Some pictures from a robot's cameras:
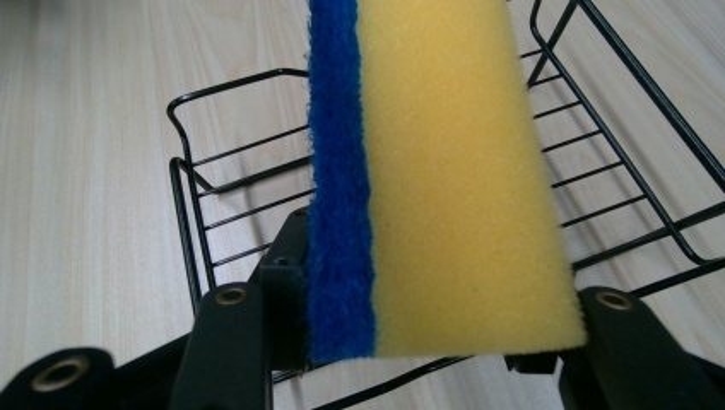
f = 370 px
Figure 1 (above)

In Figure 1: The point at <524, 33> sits 0.238 meters from the camera.
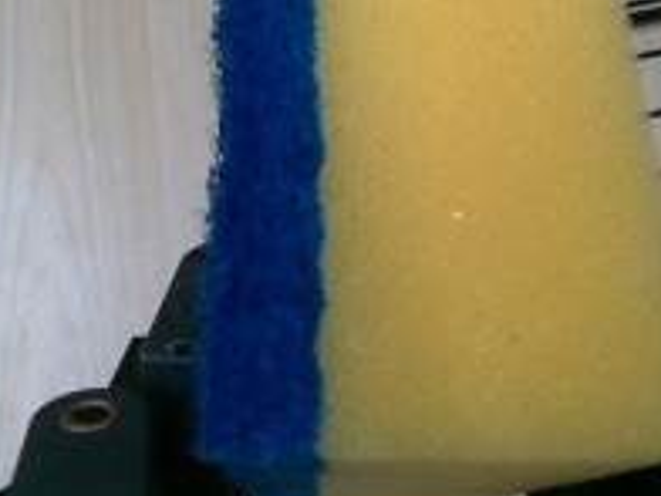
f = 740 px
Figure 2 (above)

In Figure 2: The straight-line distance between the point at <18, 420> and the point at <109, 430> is 0.147 meters.
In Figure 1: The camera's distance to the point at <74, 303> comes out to 0.198 meters.
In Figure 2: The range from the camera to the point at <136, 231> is 0.221 meters.
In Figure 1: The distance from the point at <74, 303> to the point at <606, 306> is 0.240 meters.
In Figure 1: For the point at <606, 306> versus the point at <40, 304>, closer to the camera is the point at <606, 306>.
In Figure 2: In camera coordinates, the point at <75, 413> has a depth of 0.073 meters.
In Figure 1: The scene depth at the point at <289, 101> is 0.233 meters.
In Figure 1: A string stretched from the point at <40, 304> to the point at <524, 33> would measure 0.326 meters.
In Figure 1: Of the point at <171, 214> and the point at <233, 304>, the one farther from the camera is the point at <171, 214>.
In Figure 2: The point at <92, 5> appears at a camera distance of 0.256 meters.
